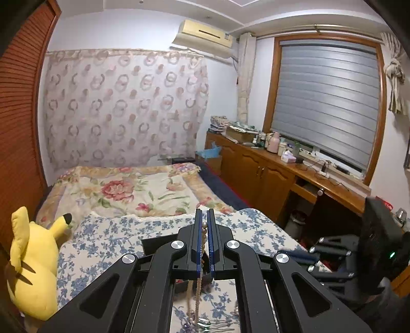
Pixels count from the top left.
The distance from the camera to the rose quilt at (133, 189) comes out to 1.07 m.
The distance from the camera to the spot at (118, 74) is 1.41 m.
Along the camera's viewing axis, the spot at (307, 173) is 1.25 m out.
